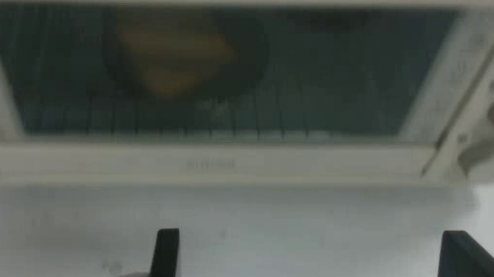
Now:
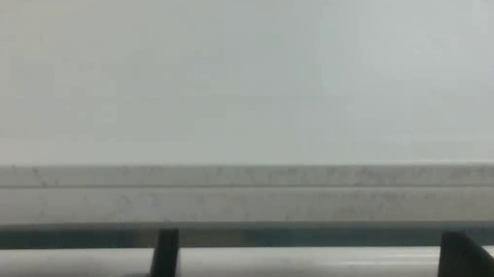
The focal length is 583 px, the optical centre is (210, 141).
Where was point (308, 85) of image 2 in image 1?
out of view
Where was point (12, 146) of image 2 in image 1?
out of view
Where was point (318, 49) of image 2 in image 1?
out of view
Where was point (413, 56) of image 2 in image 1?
out of view
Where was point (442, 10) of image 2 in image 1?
out of view
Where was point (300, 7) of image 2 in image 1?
out of view
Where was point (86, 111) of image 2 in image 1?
out of view
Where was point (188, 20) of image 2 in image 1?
out of view
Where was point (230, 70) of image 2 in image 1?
out of view
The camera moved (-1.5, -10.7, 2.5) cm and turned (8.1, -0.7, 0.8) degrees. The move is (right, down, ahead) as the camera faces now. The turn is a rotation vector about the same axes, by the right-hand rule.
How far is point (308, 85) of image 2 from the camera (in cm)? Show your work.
Match in image 1: out of view, so can't triangulate
Estimated depth: about 35.6 cm
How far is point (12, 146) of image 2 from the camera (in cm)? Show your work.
Match in image 1: out of view, so can't triangulate
Estimated depth: about 31.5 cm
